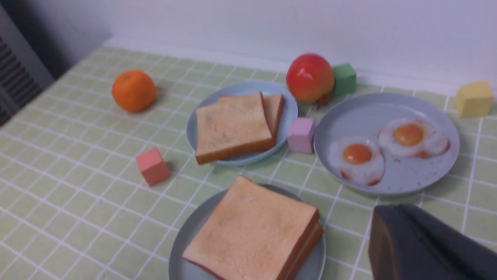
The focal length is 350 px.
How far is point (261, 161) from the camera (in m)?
0.531
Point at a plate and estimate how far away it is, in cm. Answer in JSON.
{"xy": [358, 117], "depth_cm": 54.6}
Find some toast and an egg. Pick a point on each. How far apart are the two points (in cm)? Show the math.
Toast: pixel (235, 135), depth ≈ 52.7 cm
Egg: pixel (356, 158), depth ≈ 48.5 cm
Gap in the image plane ≈ 17.2 cm
Depth gap = 52.7 − 48.5 = 4.2 cm
Total distance = √(gap in the image plane² + depth gap²) = √(17.2² + 4.2²) = 17.7 cm
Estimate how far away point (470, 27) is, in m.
0.491
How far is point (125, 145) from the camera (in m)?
0.626
